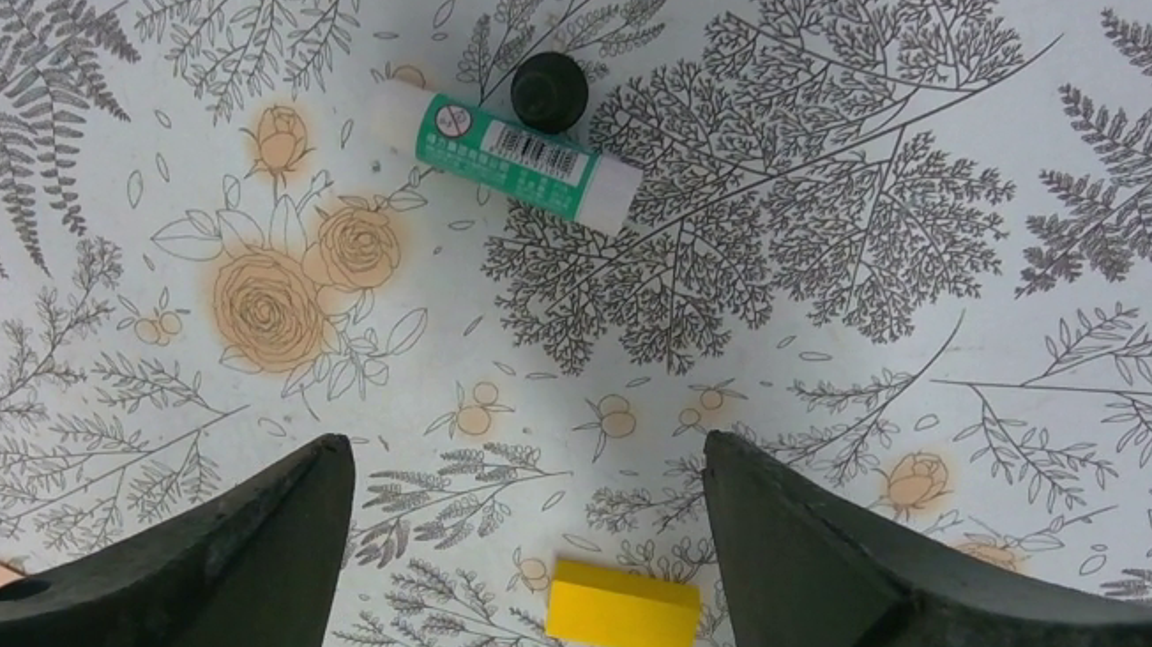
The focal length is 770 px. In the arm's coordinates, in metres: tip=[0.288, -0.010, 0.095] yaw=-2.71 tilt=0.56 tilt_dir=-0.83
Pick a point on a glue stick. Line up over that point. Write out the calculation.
Glue stick: pixel (541, 170)
Spot straight below the gripper: (585, 317)
Offset right in the picture ≈ -0.010 m
Offset up in the picture ≈ 0.045 m
Picture right, in the arm's axes = (cos(yaw), sin(yaw)) = (cos(-2.71), sin(-2.71)) = (-0.908, -0.418)
Picture up, in the arm's axes = (-sin(yaw), cos(yaw)) = (0.418, -0.908)
Move = offset right * picture right + offset up * picture up = -0.010 * (-0.908, -0.418) + 0.045 * (0.418, -0.908) = (0.028, -0.037) m
Goal = tip + move = (0.288, -0.010) + (0.028, -0.037) = (0.316, -0.047) m
Length of the move = sqrt(0.028^2 + (-0.037)^2) = 0.046 m
Lined up to begin with (within 0.02 m)? 0.046 >= 0.02, so no
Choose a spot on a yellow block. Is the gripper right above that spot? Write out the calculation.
Yellow block: pixel (619, 612)
Spot straight below the gripper: (585, 317)
Offset right in the picture ≈ 0.013 m
Offset up in the picture ≈ -0.100 m
Picture right, in the arm's axes = (cos(yaw), sin(yaw)) = (cos(-2.71), sin(-2.71)) = (-0.908, -0.418)
Picture up, in the arm's axes = (-sin(yaw), cos(yaw)) = (0.418, -0.908)
Move = offset right * picture right + offset up * picture up = 0.013 * (-0.908, -0.418) + (-0.100) * (0.418, -0.908) = (-0.054, 0.085) m
Goal = tip + move = (0.288, -0.010) + (-0.054, 0.085) = (0.234, 0.075) m
Length of the move = sqrt((-0.054)^2 + 0.085^2) = 0.101 m
Lined up (within 0.02 m)? 0.101 >= 0.02, so no
